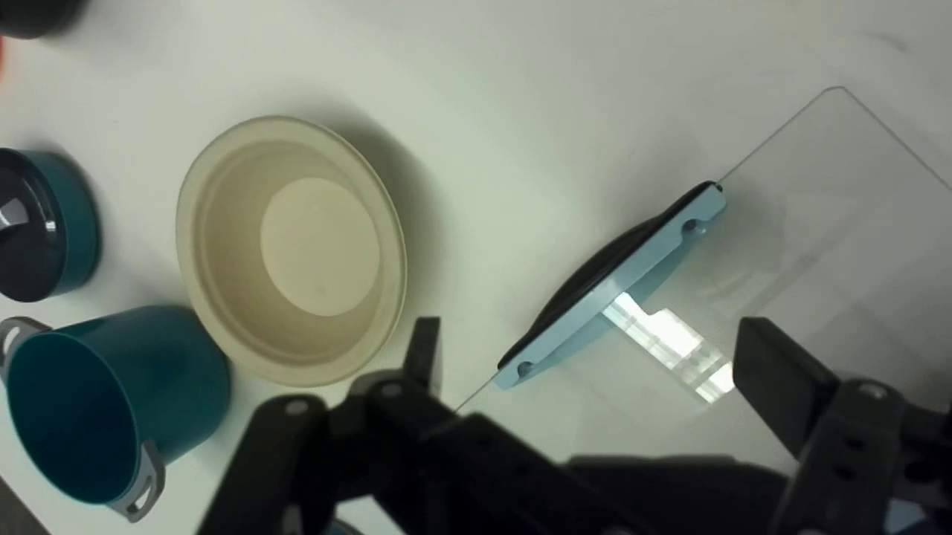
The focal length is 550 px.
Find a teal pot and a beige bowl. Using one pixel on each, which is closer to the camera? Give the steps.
Teal pot: pixel (112, 409), depth ≈ 40.8 cm
Beige bowl: pixel (294, 253), depth ≈ 35.6 cm
Comparison: 35.6 < 40.8
Closer: beige bowl
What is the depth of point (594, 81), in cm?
27.4
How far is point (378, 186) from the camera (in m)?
0.29
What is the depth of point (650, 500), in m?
0.09
